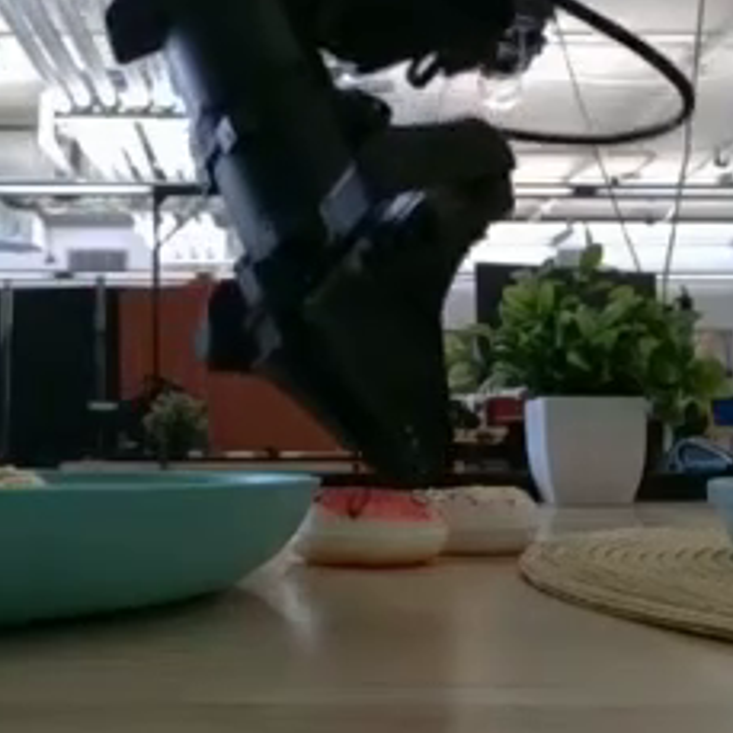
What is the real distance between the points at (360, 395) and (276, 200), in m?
0.08
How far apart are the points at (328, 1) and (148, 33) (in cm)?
7.3
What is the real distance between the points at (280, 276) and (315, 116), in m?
0.07
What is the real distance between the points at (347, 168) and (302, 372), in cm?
11.4
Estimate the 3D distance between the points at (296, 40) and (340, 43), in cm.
2.7
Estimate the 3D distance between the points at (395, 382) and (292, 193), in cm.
7.7
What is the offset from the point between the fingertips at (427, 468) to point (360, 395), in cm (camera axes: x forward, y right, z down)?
1.9, -2.3, -2.6
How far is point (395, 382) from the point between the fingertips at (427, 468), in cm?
4.1
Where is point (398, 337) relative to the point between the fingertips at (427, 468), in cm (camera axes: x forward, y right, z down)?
-1.5, -1.2, -4.8
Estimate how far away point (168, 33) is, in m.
0.40
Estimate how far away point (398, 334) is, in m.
0.37
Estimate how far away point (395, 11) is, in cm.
40.1
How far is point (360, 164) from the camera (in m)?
0.30
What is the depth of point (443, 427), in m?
0.37
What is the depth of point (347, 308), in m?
0.35
